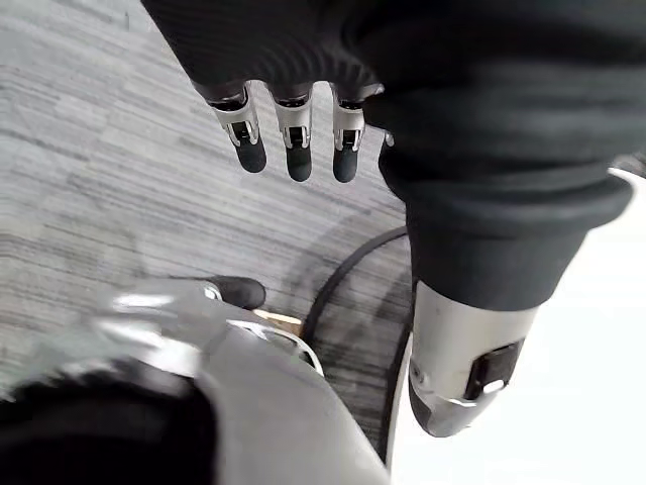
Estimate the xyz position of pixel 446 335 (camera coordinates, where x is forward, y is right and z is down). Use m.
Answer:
(0.076, 0.029, 0.021)

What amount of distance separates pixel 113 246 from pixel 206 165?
0.218 meters

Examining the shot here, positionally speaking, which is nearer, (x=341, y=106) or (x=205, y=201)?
(x=341, y=106)

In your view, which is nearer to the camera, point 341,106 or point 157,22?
point 157,22

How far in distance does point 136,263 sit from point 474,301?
23.73 inches

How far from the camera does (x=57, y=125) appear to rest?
1.767ft

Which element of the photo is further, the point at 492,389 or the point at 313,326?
the point at 313,326

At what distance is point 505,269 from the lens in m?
0.062

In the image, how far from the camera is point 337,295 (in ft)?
2.040

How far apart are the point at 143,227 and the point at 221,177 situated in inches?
6.56

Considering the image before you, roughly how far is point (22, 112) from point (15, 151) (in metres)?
0.072

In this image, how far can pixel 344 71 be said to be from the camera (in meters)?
0.084

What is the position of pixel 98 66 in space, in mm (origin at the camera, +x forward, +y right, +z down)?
(569, -436, -347)

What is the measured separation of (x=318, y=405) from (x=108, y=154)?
0.605 m

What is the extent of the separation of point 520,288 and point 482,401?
0.129 ft

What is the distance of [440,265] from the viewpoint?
0.223ft

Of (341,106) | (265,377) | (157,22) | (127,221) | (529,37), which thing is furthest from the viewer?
(127,221)

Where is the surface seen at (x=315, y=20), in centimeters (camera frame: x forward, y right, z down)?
(6.2, -0.3, -4.7)

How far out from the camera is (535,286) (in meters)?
0.064

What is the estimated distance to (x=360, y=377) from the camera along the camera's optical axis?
61.4 cm

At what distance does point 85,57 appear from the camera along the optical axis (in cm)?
56.6

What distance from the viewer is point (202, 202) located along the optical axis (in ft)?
1.911

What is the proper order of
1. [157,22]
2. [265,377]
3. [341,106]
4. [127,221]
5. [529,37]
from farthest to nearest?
[127,221]
[265,377]
[341,106]
[157,22]
[529,37]
